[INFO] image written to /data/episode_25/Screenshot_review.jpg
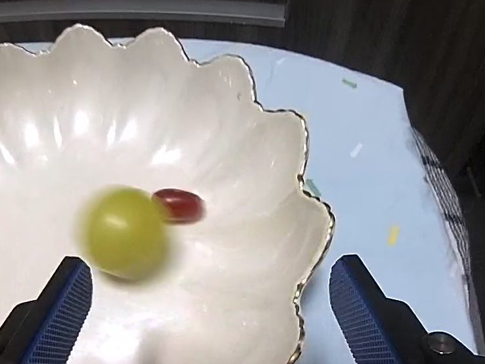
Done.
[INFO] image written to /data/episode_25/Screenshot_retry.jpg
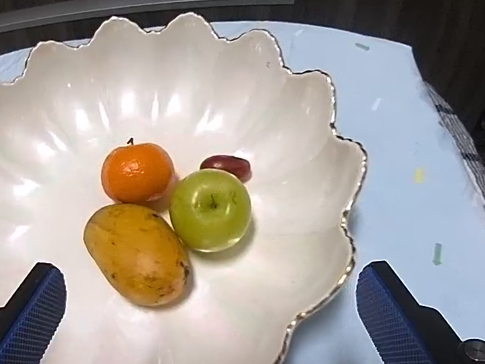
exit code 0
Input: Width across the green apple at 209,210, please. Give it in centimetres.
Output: 4.8 centimeters or so.
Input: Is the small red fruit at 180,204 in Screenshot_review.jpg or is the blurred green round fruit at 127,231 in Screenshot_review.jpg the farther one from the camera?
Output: The small red fruit is further.
